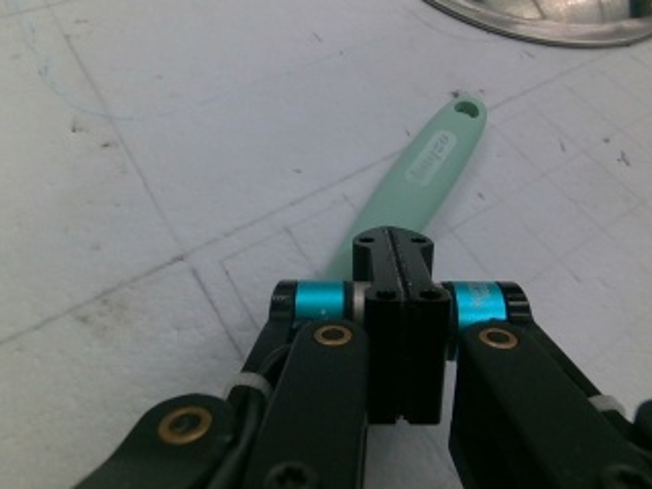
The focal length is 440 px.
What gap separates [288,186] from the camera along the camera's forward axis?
0.130 meters

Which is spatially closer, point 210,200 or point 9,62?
point 210,200

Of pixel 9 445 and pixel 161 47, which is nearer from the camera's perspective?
pixel 9 445

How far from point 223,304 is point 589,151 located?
0.415 ft

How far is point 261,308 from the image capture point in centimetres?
11.0

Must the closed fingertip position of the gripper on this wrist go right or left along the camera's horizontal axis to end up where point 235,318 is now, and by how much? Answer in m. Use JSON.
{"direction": "left", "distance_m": 0.037}

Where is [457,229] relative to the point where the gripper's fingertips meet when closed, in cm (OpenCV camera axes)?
(2.3, -1.2, 1.2)

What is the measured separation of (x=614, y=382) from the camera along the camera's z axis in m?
0.102

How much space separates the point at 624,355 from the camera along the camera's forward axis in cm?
10.6

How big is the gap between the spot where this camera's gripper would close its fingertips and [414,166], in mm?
37

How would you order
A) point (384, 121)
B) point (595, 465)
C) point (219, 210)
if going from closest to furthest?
1. point (595, 465)
2. point (219, 210)
3. point (384, 121)

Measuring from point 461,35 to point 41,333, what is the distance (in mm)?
173

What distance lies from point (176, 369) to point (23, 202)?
0.067m

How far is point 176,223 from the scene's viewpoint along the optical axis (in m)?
0.122

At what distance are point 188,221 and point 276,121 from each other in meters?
0.045

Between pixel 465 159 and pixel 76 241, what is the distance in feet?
0.369

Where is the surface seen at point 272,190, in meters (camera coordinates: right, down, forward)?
(-0.016, -0.016, 0.129)

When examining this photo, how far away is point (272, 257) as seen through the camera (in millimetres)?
118

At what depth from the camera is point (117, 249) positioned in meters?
0.117

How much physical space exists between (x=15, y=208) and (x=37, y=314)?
1.36 inches

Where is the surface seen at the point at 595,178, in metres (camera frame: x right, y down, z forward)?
(0.086, -0.021, 0.137)

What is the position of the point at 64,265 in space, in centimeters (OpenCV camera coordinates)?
(-6.6, 0.5, 11.4)

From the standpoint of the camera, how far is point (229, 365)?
10.2 cm

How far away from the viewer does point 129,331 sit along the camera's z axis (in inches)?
4.17

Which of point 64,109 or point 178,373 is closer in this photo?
point 178,373

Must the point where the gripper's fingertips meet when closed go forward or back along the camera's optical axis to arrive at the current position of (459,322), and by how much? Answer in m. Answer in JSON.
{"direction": "back", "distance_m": 0.038}

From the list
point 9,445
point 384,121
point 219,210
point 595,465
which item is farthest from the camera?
point 384,121
